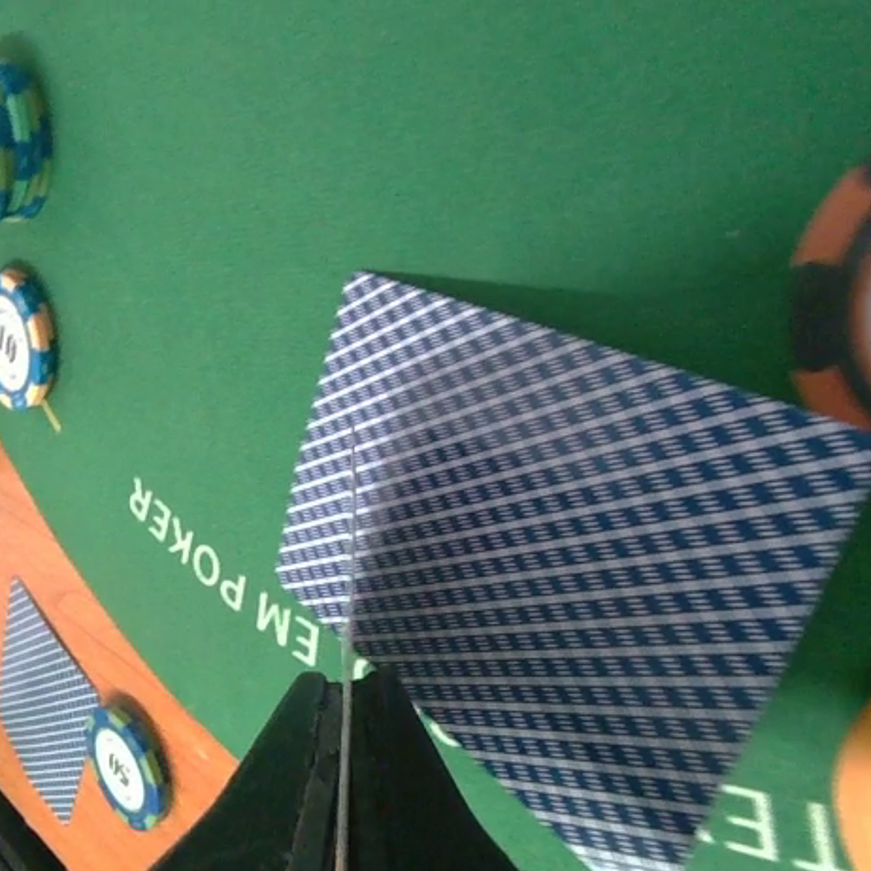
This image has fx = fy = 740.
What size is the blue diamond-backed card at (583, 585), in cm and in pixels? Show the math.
True span: about 8.8 cm
Edge pixels: (300, 449), (777, 679)
Span in the image = sqrt((777 - 300)^2 + (679 - 449)^2) = 530 px
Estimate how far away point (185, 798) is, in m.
0.21
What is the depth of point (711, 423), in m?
0.09
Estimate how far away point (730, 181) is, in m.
0.09
